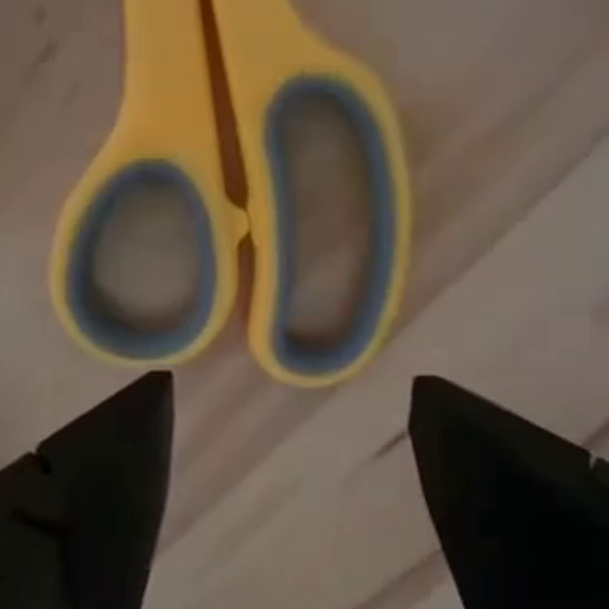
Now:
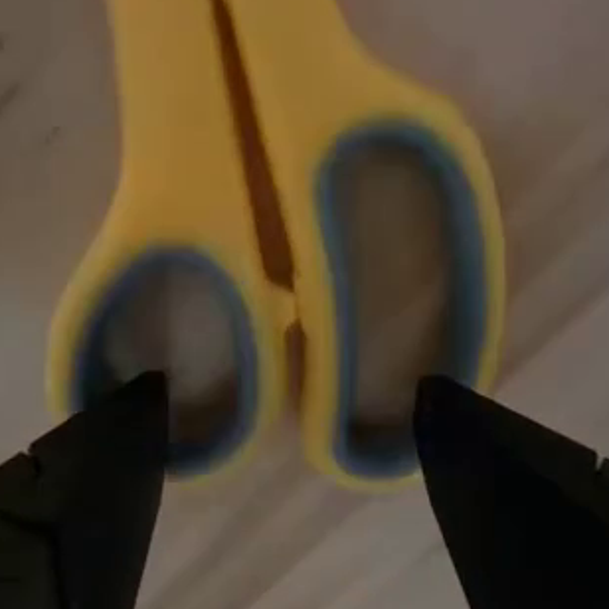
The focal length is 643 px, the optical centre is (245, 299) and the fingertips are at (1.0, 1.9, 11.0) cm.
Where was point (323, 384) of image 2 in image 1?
[266, 289]
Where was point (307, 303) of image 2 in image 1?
[256, 219]
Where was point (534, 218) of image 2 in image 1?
[437, 179]
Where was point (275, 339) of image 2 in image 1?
[231, 245]
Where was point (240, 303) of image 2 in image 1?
[204, 213]
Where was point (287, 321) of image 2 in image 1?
[241, 232]
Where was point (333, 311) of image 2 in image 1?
[275, 225]
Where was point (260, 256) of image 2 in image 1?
[223, 182]
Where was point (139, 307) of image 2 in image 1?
[126, 219]
